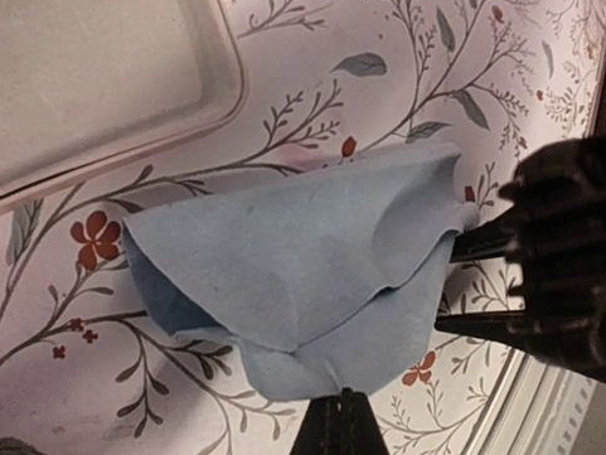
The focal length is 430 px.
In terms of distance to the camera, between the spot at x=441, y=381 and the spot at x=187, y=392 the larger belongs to the spot at x=441, y=381.
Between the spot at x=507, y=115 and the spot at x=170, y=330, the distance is 193 mm.
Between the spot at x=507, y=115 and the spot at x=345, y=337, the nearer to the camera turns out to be the spot at x=345, y=337.
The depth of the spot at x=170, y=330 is 118 mm.
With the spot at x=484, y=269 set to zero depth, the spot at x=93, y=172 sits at -79 mm.
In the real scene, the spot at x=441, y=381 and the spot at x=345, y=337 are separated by 67 mm, point to point.
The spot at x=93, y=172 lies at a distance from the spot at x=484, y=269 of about 169 mm.
